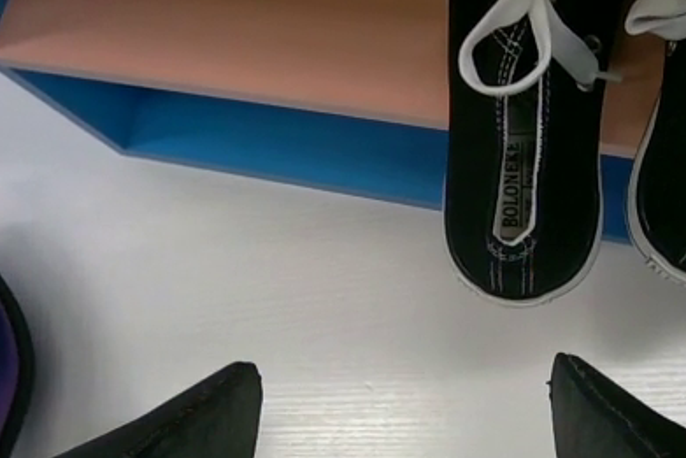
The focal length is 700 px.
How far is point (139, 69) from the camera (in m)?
0.366
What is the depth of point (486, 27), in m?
0.230
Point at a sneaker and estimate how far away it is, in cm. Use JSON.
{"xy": [535, 18], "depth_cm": 23.0}
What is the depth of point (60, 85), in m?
0.441
